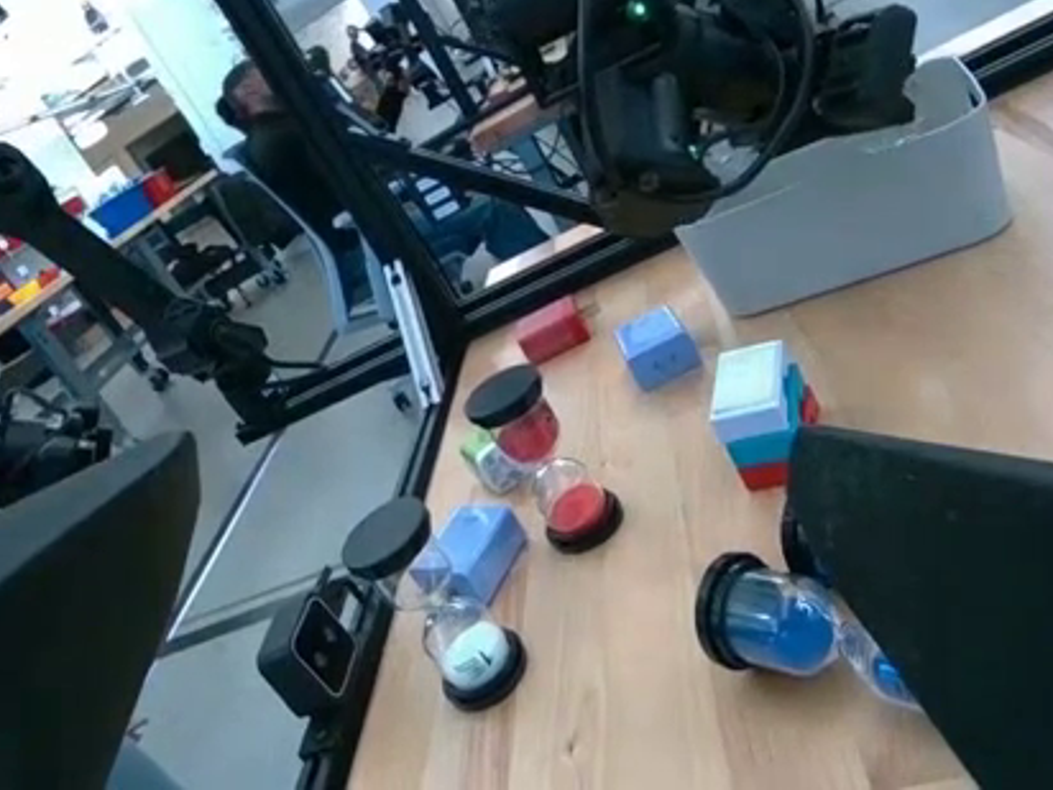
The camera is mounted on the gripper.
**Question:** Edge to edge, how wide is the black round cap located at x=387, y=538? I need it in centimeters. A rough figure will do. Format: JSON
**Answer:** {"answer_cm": 4}

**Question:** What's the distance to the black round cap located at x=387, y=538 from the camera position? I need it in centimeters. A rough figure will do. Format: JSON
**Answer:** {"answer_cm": 38}

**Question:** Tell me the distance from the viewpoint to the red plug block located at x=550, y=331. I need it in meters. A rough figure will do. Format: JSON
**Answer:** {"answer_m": 0.70}

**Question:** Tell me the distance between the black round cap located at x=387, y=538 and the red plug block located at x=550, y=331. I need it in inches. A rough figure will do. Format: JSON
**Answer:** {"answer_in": 14}

